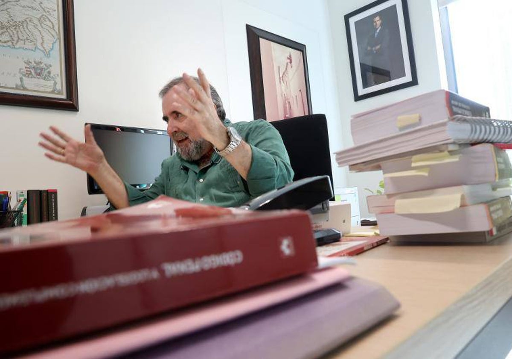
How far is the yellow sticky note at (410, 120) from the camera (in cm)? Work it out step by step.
Endpoints: (396, 123), (420, 118)
Actual size: about 3.8 cm
Apparent size = sqrt((420 - 396)^2 + (123 - 118)^2) = 25 px
Focal length: about 360 px
Distance from the camera = focal length * actual size / apparent size = 360 * 3.8 / 25 = 54.7 cm
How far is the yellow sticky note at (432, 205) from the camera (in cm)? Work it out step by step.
Endpoints: (394, 206), (461, 202)
Actual size: about 9.8 cm
Apparent size = sqrt((461 - 394)^2 + (206 - 202)^2) = 67 px
Distance from the camera = focal length * actual size / apparent size = 360 * 9.8 / 67 = 52.7 cm
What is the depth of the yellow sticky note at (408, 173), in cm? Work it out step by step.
Endpoints: (383, 174), (428, 172)
Actual size: about 7.0 cm
Apparent size = sqrt((428 - 383)^2 + (174 - 172)^2) = 45 px
Distance from the camera = focal length * actual size / apparent size = 360 * 7.0 / 45 = 56.0 cm
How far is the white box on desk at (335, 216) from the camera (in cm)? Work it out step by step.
Endpoints: (342, 202), (342, 235)
Actual size: about 7.1 cm
Apparent size = 235 - 202 = 33 px
Distance from the camera = focal length * actual size / apparent size = 360 * 7.1 / 33 = 77.5 cm
